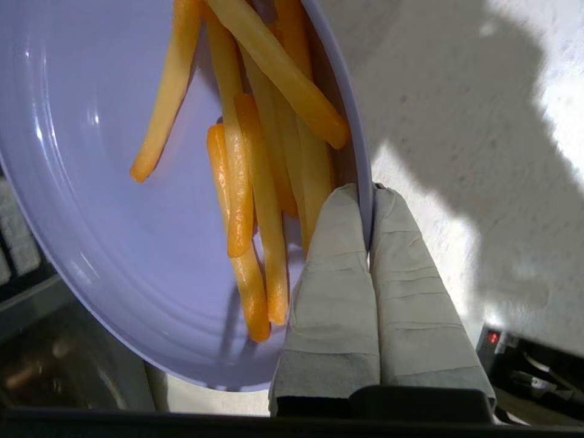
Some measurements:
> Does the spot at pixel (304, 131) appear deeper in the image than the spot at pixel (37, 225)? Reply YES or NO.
NO
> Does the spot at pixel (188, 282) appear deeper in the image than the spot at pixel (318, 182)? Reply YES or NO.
YES
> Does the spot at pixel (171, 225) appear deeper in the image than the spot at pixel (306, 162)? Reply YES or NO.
YES
